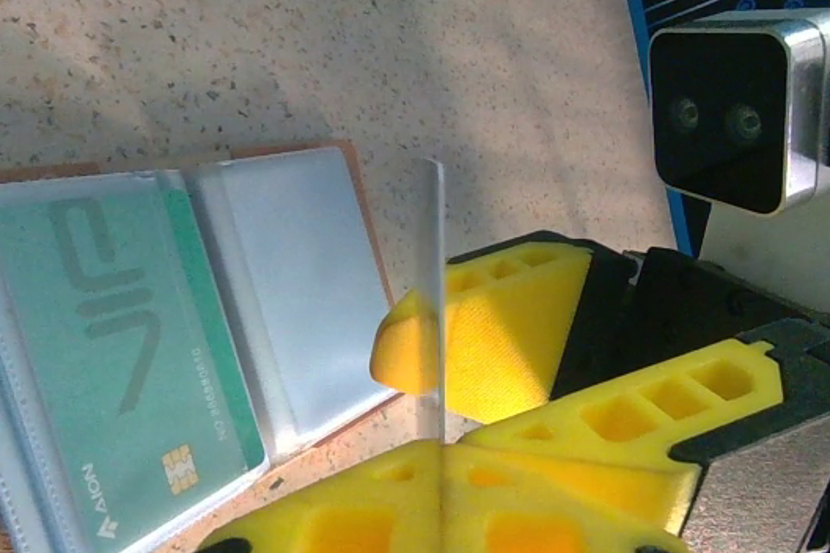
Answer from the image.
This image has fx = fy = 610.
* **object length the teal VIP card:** 8.4 centimetres
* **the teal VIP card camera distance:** 15.6 centimetres
